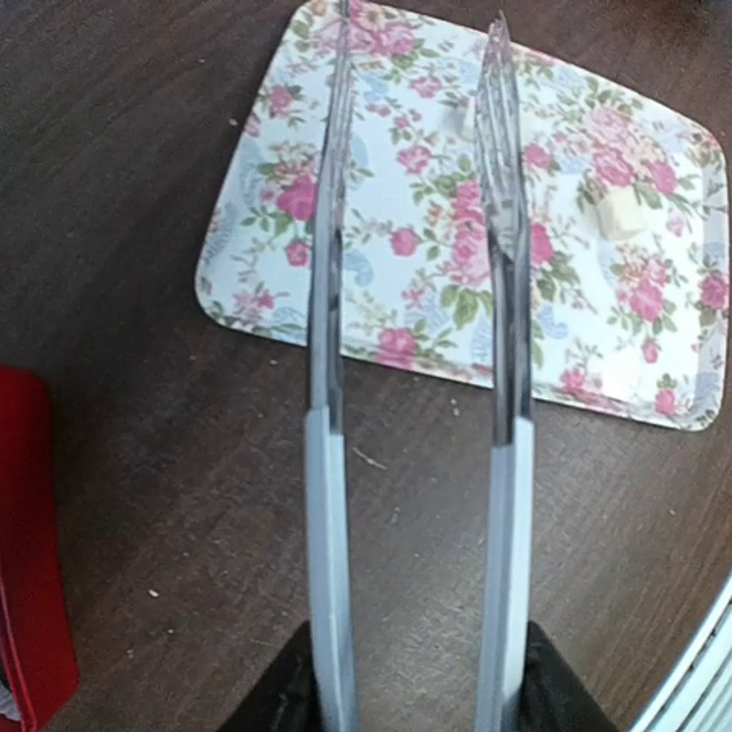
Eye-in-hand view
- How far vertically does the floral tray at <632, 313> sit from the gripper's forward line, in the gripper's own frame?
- 9 millimetres up
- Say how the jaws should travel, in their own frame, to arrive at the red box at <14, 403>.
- 180 millimetres to the left; 3 millimetres up; 97 millimetres forward
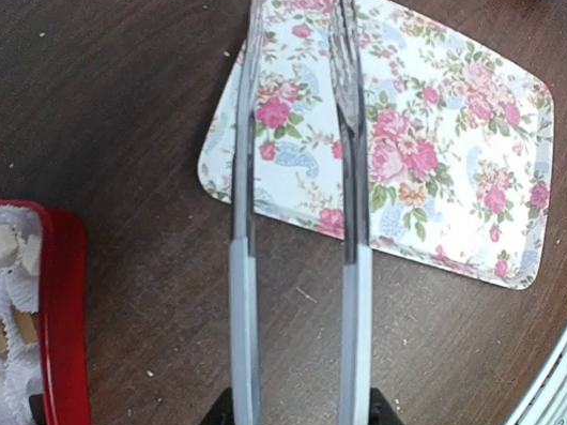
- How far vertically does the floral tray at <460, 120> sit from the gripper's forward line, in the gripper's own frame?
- 48 millimetres up
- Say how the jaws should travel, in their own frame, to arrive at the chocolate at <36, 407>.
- 197 millimetres to the left; 122 millimetres down; 56 millimetres forward
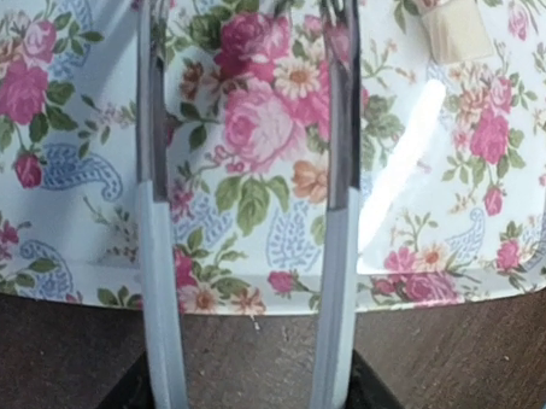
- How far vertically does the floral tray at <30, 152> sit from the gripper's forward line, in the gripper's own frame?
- 31 millimetres up
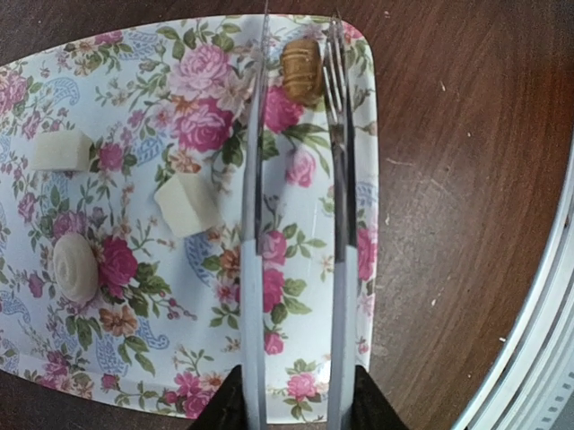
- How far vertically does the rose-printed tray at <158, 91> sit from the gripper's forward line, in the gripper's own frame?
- 94 millimetres up
